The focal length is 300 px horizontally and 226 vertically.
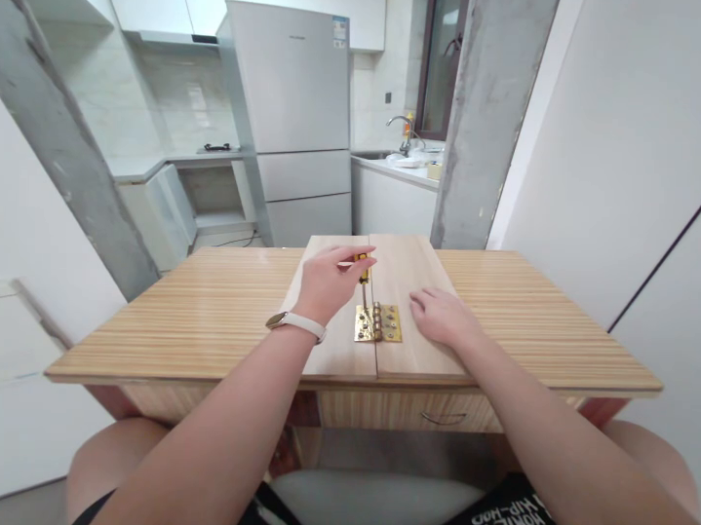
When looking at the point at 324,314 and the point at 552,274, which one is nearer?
the point at 324,314

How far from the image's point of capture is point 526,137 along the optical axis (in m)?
0.69

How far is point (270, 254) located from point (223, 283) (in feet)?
0.64

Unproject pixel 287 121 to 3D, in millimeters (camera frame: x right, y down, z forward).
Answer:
(-308, -910, 1414)

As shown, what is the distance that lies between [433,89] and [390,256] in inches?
77.67

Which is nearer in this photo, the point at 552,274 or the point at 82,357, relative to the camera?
the point at 82,357

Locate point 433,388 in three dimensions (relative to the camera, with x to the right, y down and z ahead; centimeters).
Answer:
(11.7, 23.4, 45.3)

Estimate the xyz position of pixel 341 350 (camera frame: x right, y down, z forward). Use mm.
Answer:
(-13, 172, 471)

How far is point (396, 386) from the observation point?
0.45 meters

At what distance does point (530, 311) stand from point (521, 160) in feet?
1.63

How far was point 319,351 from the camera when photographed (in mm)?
474

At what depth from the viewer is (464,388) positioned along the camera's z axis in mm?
451

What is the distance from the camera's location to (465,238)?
0.99 meters

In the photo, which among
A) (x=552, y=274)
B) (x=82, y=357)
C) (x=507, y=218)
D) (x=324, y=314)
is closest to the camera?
(x=324, y=314)

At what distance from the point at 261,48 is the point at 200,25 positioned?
87.8 centimetres

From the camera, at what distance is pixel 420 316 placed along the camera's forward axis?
50.4 cm

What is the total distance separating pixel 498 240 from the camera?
91.1cm

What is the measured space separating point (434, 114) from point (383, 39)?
0.74 metres

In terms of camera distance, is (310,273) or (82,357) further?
(82,357)

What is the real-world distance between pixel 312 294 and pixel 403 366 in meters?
0.19

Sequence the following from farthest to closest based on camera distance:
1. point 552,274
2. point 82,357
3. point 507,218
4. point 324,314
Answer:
point 552,274, point 507,218, point 82,357, point 324,314

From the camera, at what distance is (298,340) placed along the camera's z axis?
0.35 metres

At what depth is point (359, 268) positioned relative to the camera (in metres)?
0.43
